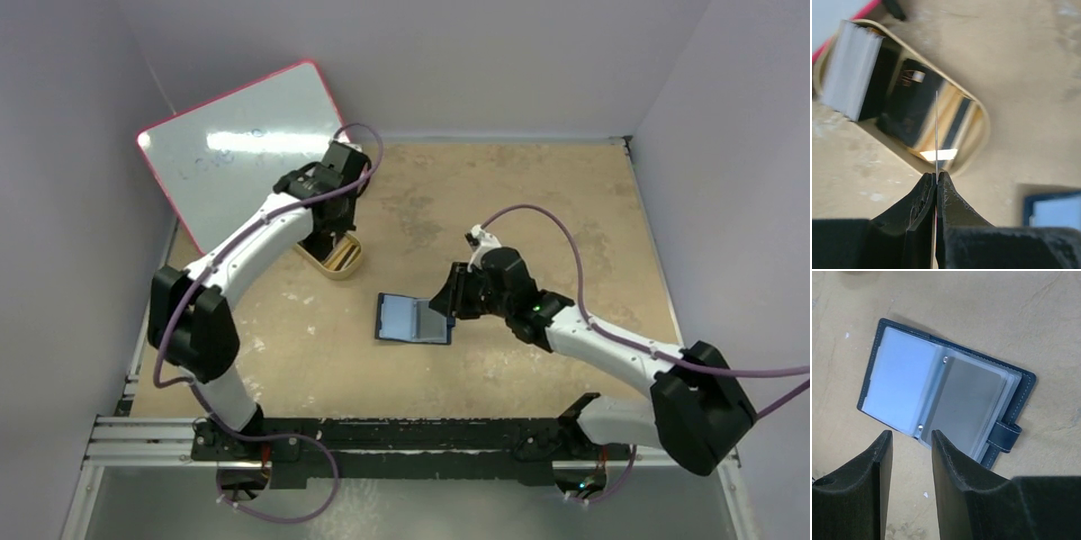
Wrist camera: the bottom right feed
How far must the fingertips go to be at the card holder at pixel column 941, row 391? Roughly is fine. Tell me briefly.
0.08 m in a straight line.
